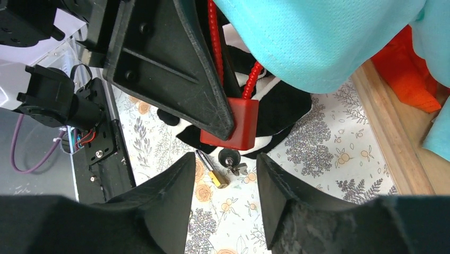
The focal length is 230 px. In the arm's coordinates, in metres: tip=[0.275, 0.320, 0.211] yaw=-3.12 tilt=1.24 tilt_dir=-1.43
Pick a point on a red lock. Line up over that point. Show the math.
Red lock: pixel (239, 142)
Spot straight below the gripper: (274, 186)
Error right in the picture ≈ 0.014 m, ignoring height (the point only appears left of the landing spot because of the viewpoint)
Error up in the picture ≈ 0.004 m
Picture right, in the arm's axes = (cos(yaw), sin(yaw)) = (cos(-3.12), sin(-3.12)) = (-1.000, -0.022)
Picture up, in the arm's axes = (-sin(yaw), cos(yaw)) = (0.022, -1.000)
Move = error right · picture right + error up · picture up = 0.014 · (-1.000, -0.022) + 0.004 · (0.022, -1.000) = (-0.014, -0.004) m
New position = tip + move = (0.275, 0.320) + (-0.014, -0.004) = (0.261, 0.316) m
Length of the move = √((-0.014)² + (-0.004)²) = 0.015 m
Lined up already (within 0.02 m)? 0.015 < 0.02, so yes
